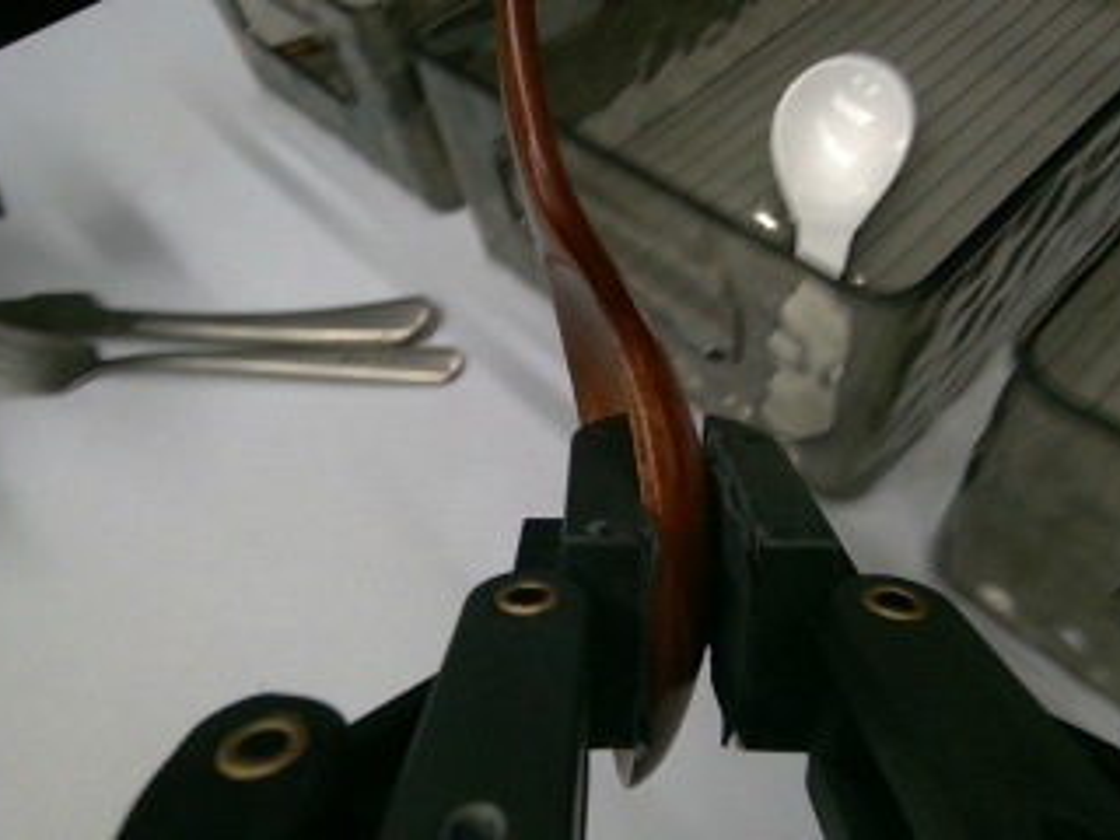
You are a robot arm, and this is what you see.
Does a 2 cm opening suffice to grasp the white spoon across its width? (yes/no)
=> no
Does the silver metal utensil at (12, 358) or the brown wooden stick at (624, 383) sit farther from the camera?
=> the silver metal utensil
